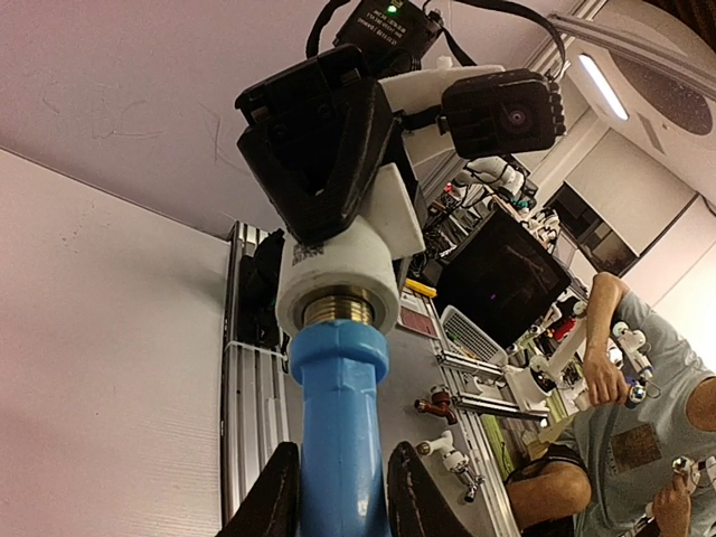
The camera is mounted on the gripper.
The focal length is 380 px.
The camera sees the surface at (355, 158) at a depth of 12.1 cm.
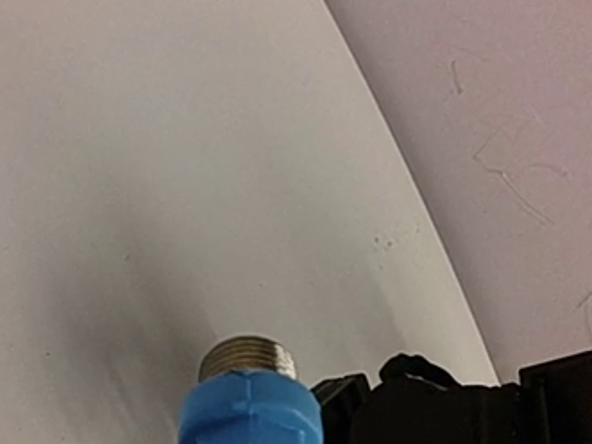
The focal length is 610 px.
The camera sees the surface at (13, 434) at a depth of 32.0 cm.
